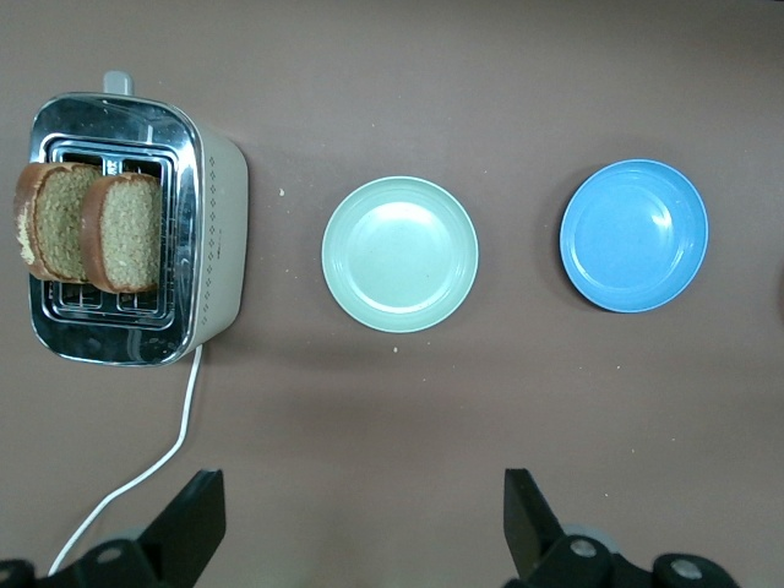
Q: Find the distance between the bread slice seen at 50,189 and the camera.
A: I'd estimate 39.4 cm.
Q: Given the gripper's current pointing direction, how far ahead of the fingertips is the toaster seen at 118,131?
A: Approximately 27.3 cm.
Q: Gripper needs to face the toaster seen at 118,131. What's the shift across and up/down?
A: That's 23.9 cm left and 18.9 cm up.
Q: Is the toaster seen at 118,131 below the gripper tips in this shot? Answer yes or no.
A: No.
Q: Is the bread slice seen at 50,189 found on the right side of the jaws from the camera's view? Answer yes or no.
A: no
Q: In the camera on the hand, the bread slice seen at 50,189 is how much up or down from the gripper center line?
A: Around 13.3 cm up, I think.
